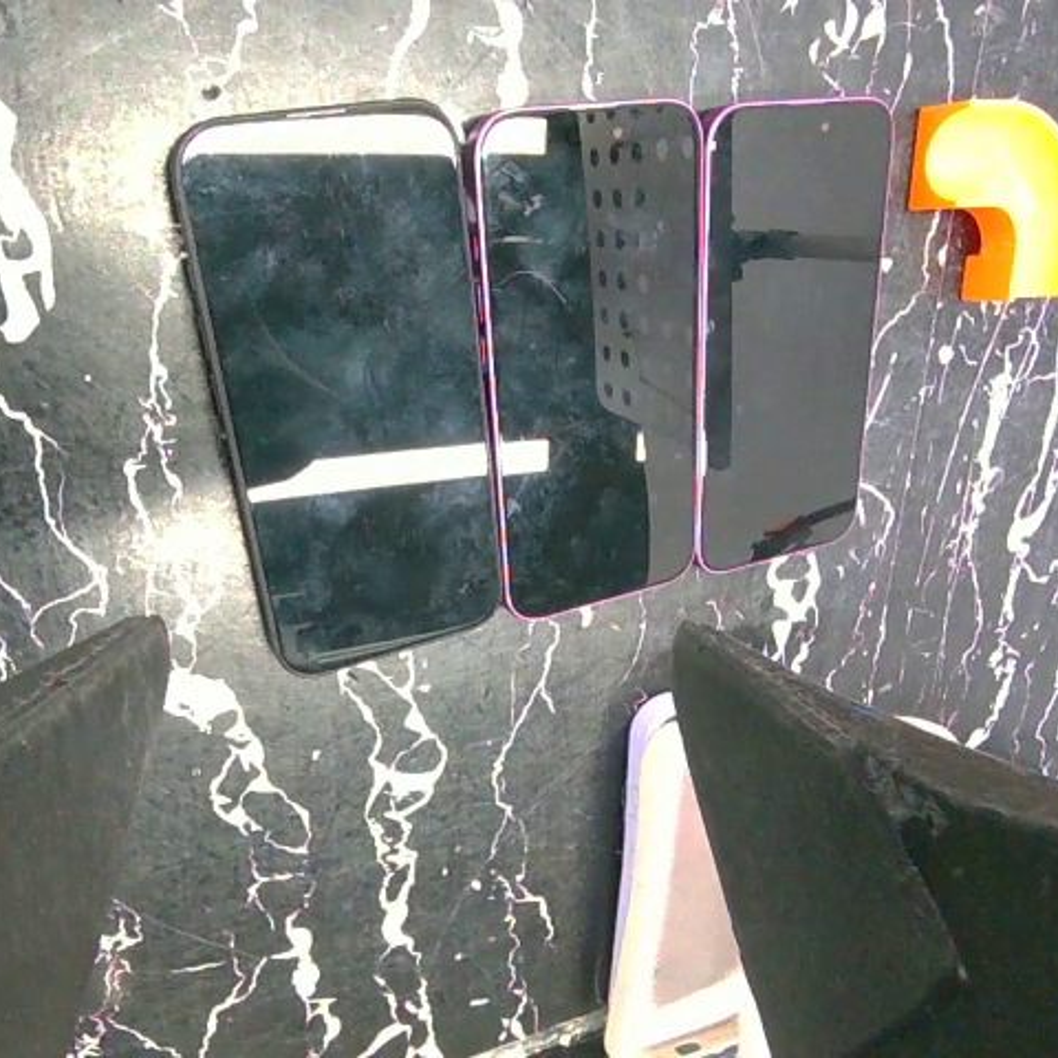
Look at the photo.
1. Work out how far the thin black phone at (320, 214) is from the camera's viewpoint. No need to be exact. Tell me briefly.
Approximately 209 millimetres.
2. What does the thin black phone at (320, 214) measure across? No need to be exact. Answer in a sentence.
I'd say 70 millimetres.
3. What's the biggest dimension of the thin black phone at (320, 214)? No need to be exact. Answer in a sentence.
It's about 144 millimetres long.
